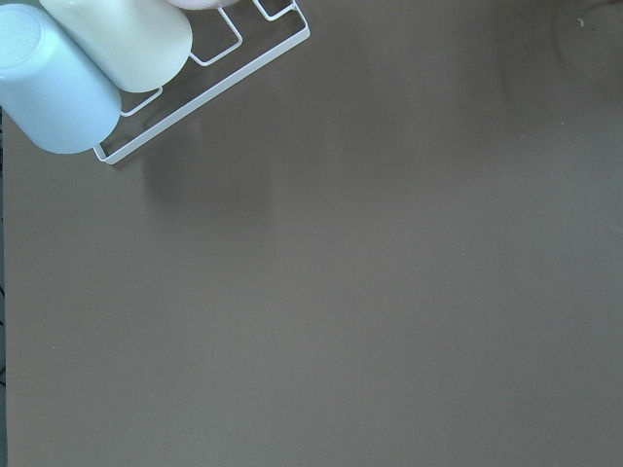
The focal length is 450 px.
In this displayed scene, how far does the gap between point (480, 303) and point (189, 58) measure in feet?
1.13

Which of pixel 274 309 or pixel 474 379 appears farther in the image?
pixel 274 309

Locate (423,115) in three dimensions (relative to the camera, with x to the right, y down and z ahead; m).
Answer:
(0.096, -0.104, 0.388)

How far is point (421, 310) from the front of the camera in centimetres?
37.5

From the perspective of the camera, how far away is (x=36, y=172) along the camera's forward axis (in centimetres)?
45.5

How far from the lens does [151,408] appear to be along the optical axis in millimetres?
412

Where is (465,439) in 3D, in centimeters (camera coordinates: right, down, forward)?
(12.2, 16.2, 36.0)

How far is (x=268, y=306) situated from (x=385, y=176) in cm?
15.4

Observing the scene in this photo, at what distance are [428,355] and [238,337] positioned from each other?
16.4 cm

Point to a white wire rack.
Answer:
(203, 98)

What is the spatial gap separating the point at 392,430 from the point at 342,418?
42mm

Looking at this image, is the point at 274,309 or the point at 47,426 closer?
the point at 274,309

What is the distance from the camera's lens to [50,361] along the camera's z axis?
0.43 metres

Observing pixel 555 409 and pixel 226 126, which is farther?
pixel 226 126

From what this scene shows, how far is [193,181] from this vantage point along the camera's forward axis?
1.387ft

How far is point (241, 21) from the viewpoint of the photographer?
425 mm

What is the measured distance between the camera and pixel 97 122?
342 millimetres

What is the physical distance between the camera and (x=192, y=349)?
1.344ft
